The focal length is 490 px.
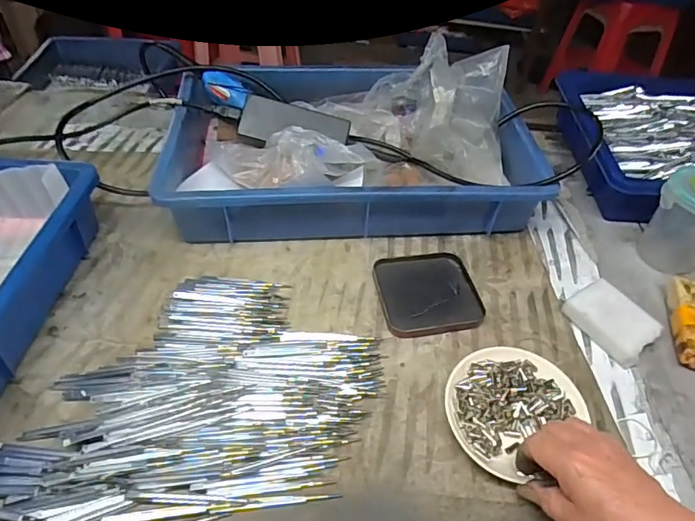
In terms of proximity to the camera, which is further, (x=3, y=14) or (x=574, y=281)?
(x=3, y=14)

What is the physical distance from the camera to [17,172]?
1.644 feet

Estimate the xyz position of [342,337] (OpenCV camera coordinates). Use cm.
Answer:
(-0.4, 7.4, 46.3)

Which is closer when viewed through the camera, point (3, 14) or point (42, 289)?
point (42, 289)

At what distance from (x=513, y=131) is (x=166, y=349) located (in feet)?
1.535

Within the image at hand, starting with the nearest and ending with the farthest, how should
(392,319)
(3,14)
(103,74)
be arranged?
1. (392,319)
2. (103,74)
3. (3,14)

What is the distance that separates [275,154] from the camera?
0.539 m

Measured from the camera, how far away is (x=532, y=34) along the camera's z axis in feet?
6.447

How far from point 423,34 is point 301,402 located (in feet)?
6.893

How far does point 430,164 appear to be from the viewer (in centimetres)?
58.2

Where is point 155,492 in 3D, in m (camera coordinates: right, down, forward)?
(-0.137, 0.166, 0.358)

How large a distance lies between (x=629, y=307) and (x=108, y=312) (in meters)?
0.509

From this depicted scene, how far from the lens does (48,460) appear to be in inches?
14.40

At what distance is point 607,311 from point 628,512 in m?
0.231

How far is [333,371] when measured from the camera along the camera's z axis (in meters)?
0.426

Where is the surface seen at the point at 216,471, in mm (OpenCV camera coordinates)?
(-96, 155, 364)

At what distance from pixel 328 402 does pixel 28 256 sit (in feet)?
0.912

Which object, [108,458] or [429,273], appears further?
[429,273]

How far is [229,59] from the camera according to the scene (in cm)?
185.4

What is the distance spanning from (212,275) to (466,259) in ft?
0.915

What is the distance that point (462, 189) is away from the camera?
512 millimetres

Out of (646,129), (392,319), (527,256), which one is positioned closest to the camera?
(392,319)

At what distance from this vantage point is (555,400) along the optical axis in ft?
1.340
